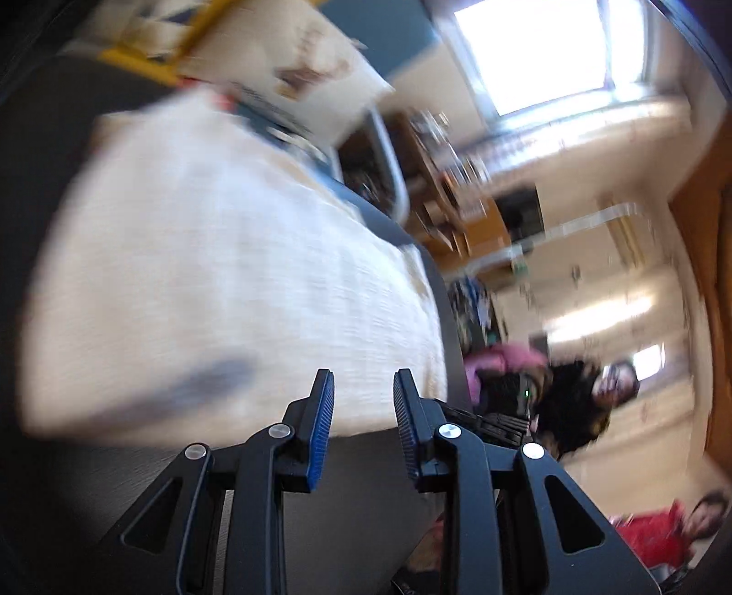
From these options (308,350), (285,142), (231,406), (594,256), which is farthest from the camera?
(594,256)

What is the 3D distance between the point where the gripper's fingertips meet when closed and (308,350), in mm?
96

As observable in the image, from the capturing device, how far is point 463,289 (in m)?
1.553

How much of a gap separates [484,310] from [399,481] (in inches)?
64.53

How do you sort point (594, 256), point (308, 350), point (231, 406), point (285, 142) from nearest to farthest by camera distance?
point (231, 406)
point (308, 350)
point (285, 142)
point (594, 256)

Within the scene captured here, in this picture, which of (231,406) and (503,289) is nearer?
(231,406)

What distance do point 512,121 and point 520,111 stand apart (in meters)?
0.099

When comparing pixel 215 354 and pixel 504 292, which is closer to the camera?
pixel 215 354

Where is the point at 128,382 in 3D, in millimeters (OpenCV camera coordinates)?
(-119, 39, 103)

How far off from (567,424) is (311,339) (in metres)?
1.090

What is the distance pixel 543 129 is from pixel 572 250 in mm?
1776

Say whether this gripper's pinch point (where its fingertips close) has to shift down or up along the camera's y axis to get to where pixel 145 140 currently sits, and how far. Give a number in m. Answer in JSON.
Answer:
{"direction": "up", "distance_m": 0.149}

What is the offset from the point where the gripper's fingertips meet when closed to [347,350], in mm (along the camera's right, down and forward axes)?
(-13, 6, 124)

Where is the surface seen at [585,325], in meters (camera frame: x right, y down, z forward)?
(2.273, 0.202, 2.184)

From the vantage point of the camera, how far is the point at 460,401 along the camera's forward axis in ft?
1.744

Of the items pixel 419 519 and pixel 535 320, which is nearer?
pixel 419 519

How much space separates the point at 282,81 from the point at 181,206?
1.783 feet

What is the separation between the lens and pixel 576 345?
2217 mm

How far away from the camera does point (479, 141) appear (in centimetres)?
131.9

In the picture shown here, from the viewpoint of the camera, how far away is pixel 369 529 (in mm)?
214

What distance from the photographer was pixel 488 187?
4.604 feet

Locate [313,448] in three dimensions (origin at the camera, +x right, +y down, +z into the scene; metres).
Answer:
(-0.015, 0.044, 0.078)

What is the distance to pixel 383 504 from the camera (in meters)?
0.244

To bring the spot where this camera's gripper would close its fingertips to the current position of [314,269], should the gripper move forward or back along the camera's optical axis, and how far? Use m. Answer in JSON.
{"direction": "forward", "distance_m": 0.119}

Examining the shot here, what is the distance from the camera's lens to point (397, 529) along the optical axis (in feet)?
0.810

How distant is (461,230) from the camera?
51.91 inches

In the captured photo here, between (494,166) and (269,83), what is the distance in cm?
129.7
